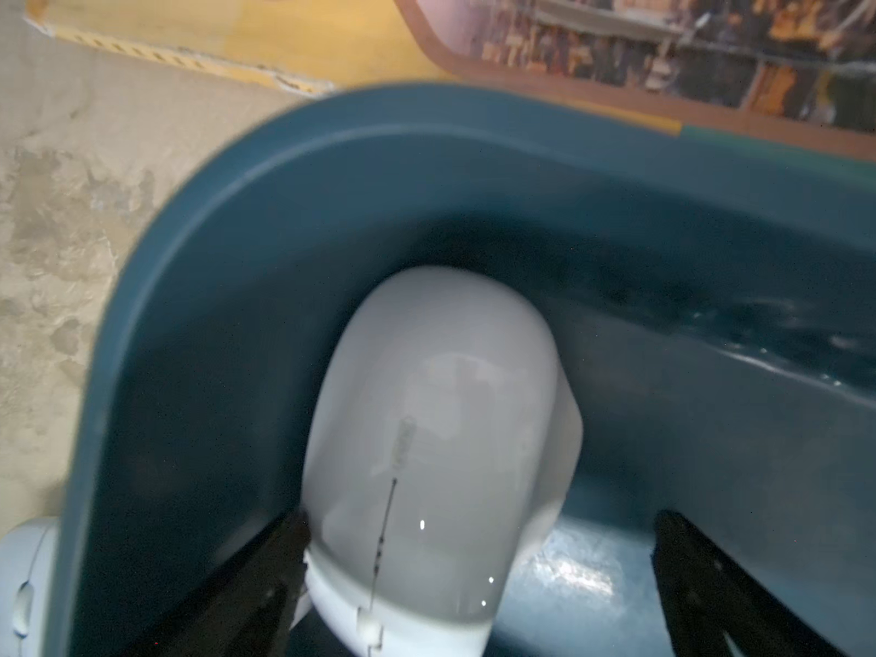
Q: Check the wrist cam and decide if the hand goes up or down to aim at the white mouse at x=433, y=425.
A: up
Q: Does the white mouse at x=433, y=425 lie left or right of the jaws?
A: left
